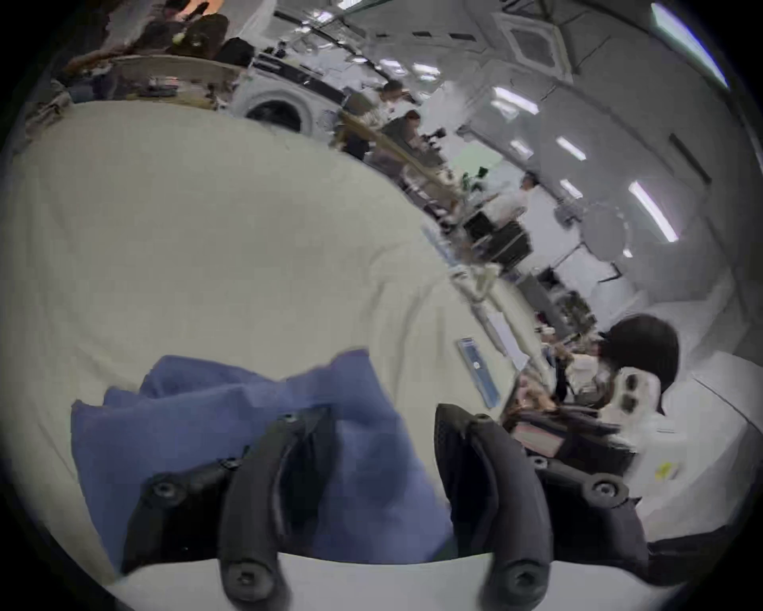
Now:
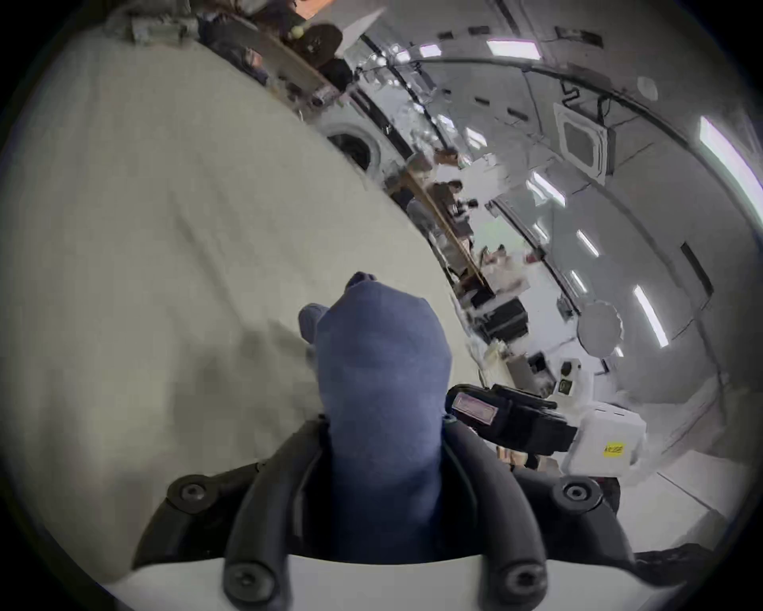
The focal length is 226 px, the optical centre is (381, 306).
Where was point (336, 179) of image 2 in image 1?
[224, 143]
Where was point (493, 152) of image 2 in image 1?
[449, 79]
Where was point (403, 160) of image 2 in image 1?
[337, 106]
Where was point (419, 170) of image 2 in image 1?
[362, 112]
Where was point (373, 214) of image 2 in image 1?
[284, 161]
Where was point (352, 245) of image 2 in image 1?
[220, 201]
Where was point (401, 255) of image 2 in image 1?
[327, 193]
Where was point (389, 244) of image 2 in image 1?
[303, 185]
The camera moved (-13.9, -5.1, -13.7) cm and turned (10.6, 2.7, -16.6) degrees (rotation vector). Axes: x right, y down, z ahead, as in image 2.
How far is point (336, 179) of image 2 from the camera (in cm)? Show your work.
Same point in image 1: (224, 143)
Lens distortion: too large to triangulate
Depth by eye ≈ 52.7 cm
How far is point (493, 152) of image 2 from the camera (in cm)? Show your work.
Same point in image 1: (449, 79)
Lens distortion: too large to triangulate
Depth by eye ≈ 546.1 cm
